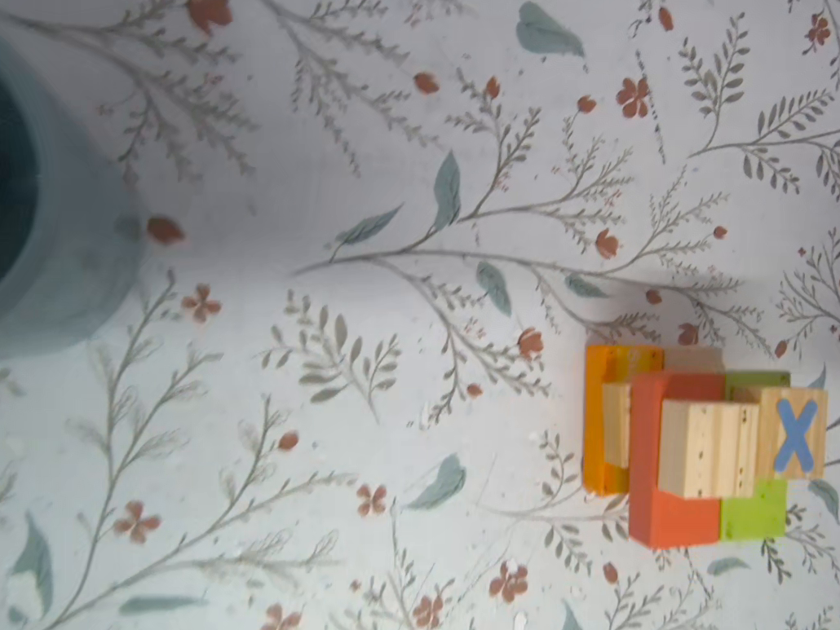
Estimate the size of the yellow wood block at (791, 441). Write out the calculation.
True size ≈ 3.0 cm
Opposite edges: (791, 478), (793, 388)
Size in the image = √((793 - 791)² + (478 - 388)²) = 90 px
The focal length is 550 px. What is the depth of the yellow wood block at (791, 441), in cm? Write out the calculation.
Distance from the camera = focal length × true size / size in the image = 550 × 3.0 / 90 = 18.3 cm
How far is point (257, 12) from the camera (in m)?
0.200
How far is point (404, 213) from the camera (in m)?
0.216
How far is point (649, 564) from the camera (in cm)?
25.0
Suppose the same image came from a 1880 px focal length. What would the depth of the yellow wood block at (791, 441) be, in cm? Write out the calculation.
Distance from the camera = focal length × true size / size in the image = 1880 × 3.0 / 90 = 62.7 cm
